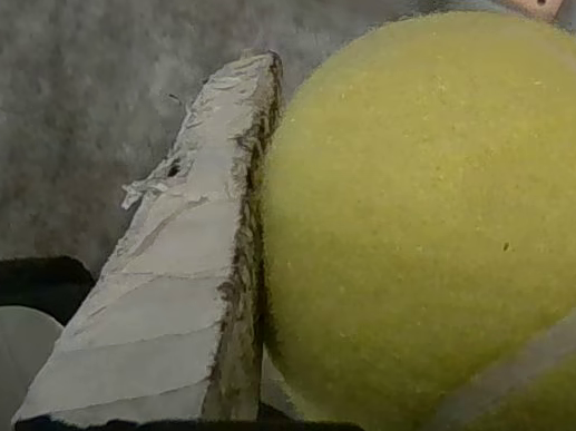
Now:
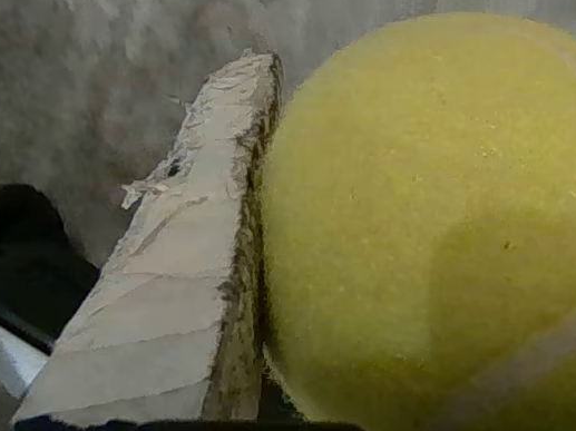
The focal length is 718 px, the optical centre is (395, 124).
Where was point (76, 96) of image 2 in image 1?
[128, 185]
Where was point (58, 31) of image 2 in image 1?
[119, 128]
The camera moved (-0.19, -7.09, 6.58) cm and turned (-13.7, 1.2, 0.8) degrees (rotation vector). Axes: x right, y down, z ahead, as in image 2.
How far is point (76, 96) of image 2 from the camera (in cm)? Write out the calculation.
Same point in image 1: (128, 185)
Lens distortion: small
Without the rotation = (128, 185) rotated by (13.7, -1.2, -0.8) degrees = (108, 16)
Parallax in y = 16 - 96 = -80 px
Pixels from centre = 16 - 124 = -108 px
Depth = (focal length × move down - pixels from centre × move ahead) / parallax = (718 × (-7.09) - (-108) × 6.58) / (-80) = (-5090.62 - (-710.64)) / (-80) = -4379.98 / (-80) = 54.7 cm
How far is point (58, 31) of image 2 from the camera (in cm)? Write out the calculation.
Same point in image 1: (119, 128)
Lens distortion: small
Without the rotation = (119, 128) rotated by (13.7, -1.2, -0.8) degrees = (93, -43)
Parallax in y = -43 - 31 = -74 px
Pixels from centre = -43 - 124 = -167 px
Depth = (focal length × move down - pixels from centre × move ahead) / parallax = (718 × (-7.09) - (-167) × 6.58) / (-74) = (-5090.62 - (-1098.86)) / (-74) = -3991.76 / (-74) = 53.9 cm
